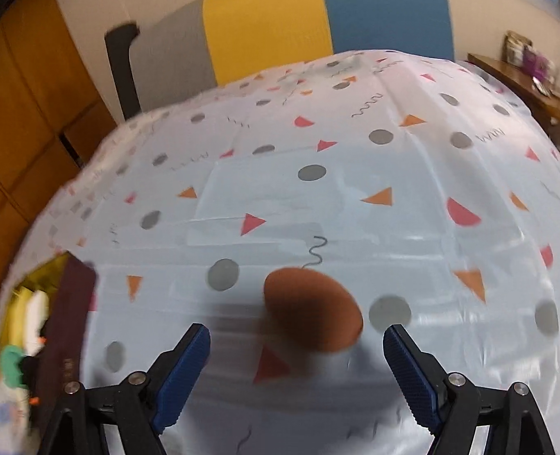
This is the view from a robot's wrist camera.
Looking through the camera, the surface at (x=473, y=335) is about 12.5 cm away.
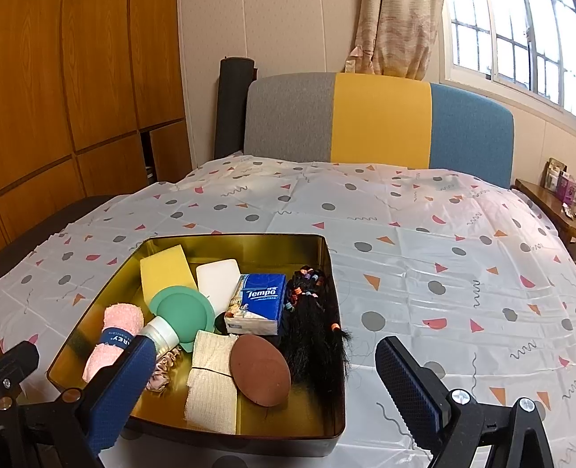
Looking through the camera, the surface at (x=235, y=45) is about 117.0 cm away.
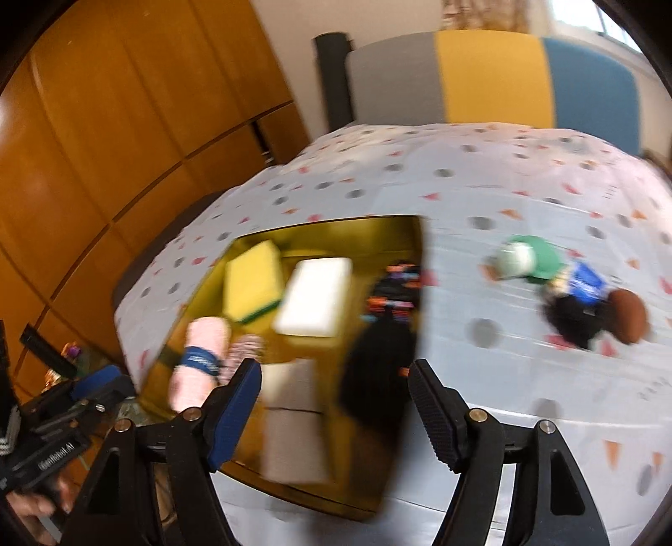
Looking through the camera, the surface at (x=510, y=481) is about 12.0 cm away.
